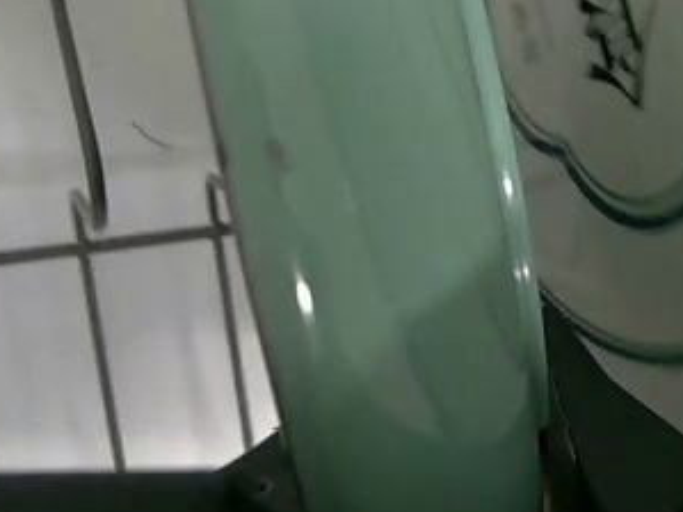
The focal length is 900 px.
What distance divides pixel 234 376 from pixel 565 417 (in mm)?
171

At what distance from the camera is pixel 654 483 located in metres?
0.073

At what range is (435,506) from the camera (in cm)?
8.1

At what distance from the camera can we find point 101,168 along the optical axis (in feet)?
0.788

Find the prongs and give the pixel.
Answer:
(58,1)

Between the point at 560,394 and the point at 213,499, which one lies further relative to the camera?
the point at 560,394

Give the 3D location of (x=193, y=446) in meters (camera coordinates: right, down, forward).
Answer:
(-0.039, 0.051, 0.258)

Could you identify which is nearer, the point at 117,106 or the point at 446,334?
the point at 446,334

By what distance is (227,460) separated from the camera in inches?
10.21

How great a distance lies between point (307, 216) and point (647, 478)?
0.119 ft

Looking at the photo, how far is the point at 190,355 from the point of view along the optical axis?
0.252 meters

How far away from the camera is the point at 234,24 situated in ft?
0.231

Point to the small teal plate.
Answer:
(355, 158)

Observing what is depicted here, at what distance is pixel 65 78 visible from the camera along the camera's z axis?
23.5cm

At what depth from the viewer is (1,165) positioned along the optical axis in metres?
0.239

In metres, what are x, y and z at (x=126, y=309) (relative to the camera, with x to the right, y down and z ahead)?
(-0.055, 0.014, 0.249)

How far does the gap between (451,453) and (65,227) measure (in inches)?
7.17

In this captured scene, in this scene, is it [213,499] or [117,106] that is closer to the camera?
[213,499]

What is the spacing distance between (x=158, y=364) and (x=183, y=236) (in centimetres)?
3.5
